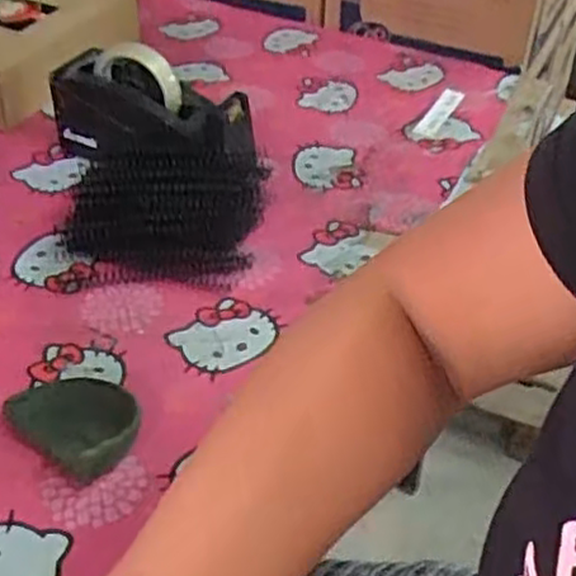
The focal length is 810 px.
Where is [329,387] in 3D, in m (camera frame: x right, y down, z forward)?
(0.018, 0.042, 0.348)

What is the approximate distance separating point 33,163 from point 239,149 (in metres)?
0.223

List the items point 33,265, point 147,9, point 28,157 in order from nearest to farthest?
point 33,265
point 28,157
point 147,9

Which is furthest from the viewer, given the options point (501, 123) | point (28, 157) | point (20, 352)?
point (501, 123)

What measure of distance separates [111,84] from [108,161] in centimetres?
9.5

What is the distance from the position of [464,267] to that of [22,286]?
46.6 cm

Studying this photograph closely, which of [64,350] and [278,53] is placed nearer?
[64,350]

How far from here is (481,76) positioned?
3.301 feet

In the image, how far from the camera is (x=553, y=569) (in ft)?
0.832

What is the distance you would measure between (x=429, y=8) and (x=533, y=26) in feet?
0.446

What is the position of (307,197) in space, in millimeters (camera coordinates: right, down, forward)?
(20, -91, 805)

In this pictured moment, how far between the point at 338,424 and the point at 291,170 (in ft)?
1.714

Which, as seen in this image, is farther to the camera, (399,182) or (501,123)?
(501,123)

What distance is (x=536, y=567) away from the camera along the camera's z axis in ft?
0.854

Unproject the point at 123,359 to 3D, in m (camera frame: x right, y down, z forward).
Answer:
(-0.128, 0.056, 0.634)

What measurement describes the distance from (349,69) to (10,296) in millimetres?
531

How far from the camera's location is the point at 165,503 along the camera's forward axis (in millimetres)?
336

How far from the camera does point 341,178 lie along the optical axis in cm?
83.1

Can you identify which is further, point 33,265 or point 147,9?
point 147,9

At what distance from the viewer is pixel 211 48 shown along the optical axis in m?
1.032

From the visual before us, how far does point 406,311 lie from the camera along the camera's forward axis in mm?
351

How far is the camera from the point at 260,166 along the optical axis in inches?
29.60

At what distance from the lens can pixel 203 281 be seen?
2.303 feet
